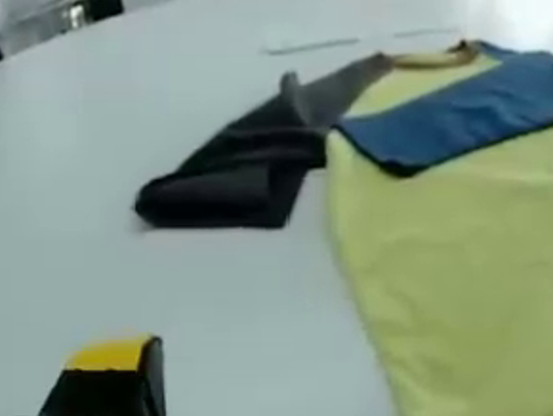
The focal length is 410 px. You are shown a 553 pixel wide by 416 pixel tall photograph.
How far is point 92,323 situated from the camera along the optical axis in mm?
242

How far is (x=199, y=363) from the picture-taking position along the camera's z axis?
207 mm

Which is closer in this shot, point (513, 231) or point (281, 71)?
point (513, 231)

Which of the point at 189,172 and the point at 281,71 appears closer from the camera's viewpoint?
the point at 189,172

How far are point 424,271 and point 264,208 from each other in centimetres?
12.0

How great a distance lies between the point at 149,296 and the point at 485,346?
0.200 meters

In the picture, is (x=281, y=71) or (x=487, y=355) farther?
(x=281, y=71)

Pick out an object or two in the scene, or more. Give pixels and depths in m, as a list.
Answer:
- blue sleeve [485, 104]: 0.326 m
- dark sleeve [237, 170]: 0.300 m

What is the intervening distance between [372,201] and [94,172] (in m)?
0.274

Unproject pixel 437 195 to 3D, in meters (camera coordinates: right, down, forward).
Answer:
(0.110, -0.008, 0.262)

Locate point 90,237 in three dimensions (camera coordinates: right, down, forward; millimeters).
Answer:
(-155, 26, 306)

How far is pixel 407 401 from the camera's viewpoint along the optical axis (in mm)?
166

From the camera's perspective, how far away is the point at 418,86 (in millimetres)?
376

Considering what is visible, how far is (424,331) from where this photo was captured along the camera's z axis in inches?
7.49

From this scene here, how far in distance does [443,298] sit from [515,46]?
42.3cm

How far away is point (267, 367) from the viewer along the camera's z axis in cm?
19.7

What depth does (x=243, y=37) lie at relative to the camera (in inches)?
23.97

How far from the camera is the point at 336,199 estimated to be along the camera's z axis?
0.930ft
